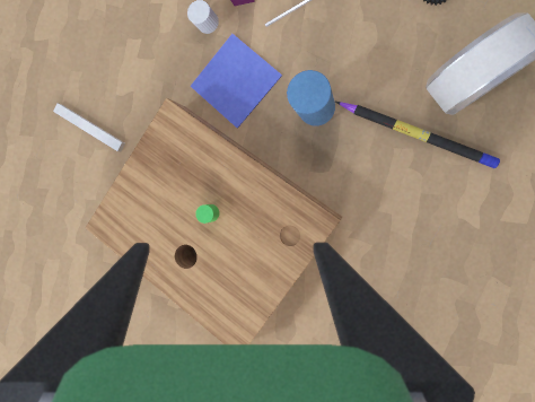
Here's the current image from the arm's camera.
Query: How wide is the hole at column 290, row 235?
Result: 1.8 centimeters
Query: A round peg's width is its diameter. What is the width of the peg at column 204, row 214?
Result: 1.6 centimeters
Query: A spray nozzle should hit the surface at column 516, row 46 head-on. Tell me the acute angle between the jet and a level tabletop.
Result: 77°
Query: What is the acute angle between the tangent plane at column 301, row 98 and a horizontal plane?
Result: 0°
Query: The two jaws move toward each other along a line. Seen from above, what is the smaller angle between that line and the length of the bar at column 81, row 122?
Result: 30°
